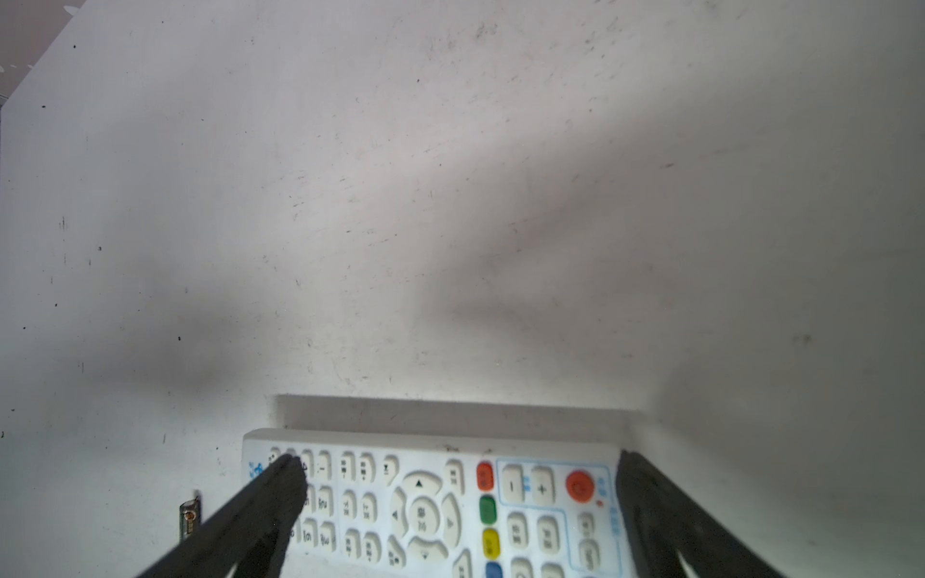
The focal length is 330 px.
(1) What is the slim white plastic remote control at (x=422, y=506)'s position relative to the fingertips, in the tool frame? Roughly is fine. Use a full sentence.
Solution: Using the gripper's own axes, the move from the fingertips to the slim white plastic remote control at (x=422, y=506) is 1 cm left, 4 cm down and 2 cm forward.
